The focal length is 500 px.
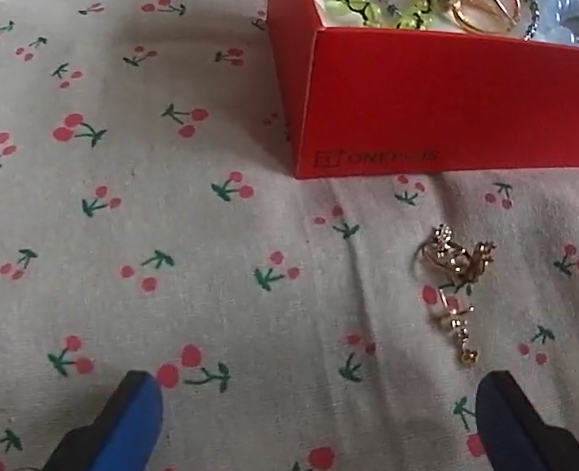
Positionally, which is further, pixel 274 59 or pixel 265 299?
pixel 274 59

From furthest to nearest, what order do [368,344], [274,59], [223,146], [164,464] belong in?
[274,59] → [223,146] → [368,344] → [164,464]

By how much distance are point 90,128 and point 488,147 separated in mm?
130

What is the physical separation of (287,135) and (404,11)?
0.058m

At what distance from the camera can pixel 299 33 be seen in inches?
5.18

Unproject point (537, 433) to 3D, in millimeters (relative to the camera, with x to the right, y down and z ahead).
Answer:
(46, 37, 81)

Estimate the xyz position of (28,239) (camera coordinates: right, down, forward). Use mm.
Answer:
(-76, 1, 133)

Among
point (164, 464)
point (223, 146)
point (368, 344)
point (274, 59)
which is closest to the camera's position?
point (164, 464)

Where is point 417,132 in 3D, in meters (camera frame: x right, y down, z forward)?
(0.038, -0.031, 0.147)

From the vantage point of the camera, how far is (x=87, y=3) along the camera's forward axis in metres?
0.191

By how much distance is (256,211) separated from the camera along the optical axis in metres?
0.145

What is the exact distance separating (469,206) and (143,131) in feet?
0.356

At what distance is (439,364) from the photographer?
5.04 inches

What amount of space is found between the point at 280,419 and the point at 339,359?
22 millimetres

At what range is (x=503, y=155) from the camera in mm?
160

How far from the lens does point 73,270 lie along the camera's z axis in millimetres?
130

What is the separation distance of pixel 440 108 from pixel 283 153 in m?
0.051

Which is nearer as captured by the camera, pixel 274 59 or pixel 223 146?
pixel 223 146

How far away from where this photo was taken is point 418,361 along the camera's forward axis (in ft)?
0.420

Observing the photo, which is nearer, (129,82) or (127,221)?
(127,221)

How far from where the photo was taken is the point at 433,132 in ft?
0.482

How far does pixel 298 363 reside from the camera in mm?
125
